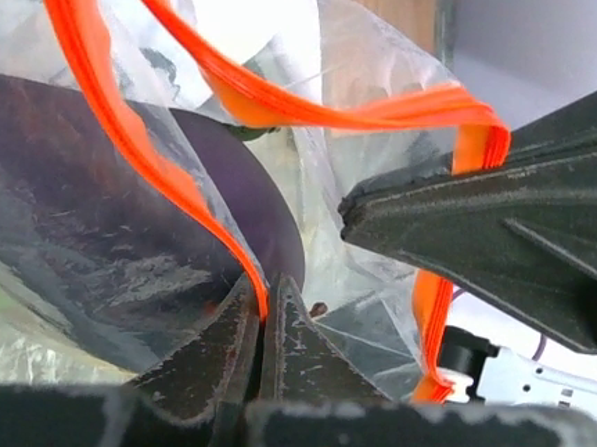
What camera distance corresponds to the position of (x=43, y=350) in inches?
12.99

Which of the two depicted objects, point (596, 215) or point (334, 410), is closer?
point (334, 410)

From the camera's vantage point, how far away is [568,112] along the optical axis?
13.7cm

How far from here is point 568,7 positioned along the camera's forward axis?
69.4 cm

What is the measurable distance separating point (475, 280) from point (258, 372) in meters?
0.080

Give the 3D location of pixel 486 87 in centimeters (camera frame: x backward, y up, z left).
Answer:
(-76.9, 17.5, -24.3)

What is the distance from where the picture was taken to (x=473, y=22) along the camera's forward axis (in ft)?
2.492

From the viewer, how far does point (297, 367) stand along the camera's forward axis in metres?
0.086

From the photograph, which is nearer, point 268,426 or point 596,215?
point 268,426

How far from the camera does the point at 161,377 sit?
8.3 cm

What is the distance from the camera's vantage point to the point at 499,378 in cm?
50.0

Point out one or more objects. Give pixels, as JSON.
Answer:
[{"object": "dark purple toy aubergine", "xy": [57, 211]}]

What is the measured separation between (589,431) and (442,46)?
750mm

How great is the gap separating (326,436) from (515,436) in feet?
0.034

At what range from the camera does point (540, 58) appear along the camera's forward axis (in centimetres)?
72.5

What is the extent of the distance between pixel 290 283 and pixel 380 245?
27 mm

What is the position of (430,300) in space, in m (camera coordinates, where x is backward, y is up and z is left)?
(-0.174, -0.022, -0.038)
